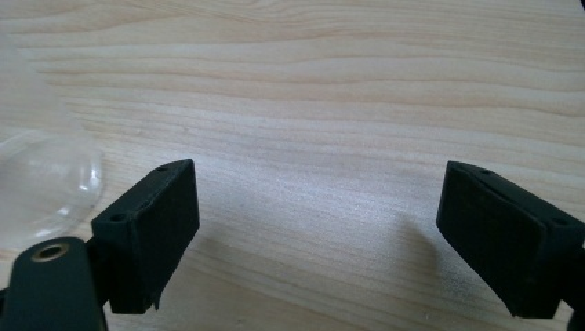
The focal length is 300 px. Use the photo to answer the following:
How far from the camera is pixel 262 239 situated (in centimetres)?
10.6

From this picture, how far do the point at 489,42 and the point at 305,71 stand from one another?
9.9 centimetres

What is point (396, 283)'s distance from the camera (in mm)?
99

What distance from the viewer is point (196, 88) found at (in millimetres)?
139

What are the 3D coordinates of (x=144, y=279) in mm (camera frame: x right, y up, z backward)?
(-31, -24, -64)

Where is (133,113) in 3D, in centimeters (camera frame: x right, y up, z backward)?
(-7.0, 2.3, -13.3)

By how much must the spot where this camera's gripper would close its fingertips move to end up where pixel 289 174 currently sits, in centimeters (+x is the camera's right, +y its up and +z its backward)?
(-1.0, 0.3, -0.6)

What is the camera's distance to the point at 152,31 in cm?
15.9

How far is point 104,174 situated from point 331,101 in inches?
3.93

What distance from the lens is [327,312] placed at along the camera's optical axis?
0.095m

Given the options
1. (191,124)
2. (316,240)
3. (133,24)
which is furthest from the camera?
(133,24)

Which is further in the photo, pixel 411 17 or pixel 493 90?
pixel 411 17

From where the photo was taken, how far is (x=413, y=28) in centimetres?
16.1

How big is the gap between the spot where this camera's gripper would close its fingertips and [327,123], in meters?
0.031

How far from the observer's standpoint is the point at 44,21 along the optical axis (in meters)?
0.163

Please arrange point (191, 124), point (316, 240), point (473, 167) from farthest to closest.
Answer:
point (191, 124)
point (316, 240)
point (473, 167)

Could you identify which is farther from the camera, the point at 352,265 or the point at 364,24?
the point at 364,24

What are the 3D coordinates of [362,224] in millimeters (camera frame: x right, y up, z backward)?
(26, -21, -109)

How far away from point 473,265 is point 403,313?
2.9 cm

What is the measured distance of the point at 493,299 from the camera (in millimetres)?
97

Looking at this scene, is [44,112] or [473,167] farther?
[44,112]

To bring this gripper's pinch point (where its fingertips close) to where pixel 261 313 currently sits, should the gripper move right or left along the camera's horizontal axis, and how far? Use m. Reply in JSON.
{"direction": "left", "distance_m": 0.019}

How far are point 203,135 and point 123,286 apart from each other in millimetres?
75

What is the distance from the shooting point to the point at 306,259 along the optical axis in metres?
0.103

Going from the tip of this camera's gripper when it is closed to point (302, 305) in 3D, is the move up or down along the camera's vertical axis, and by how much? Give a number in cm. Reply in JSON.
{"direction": "down", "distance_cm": 3.9}

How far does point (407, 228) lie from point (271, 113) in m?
0.073
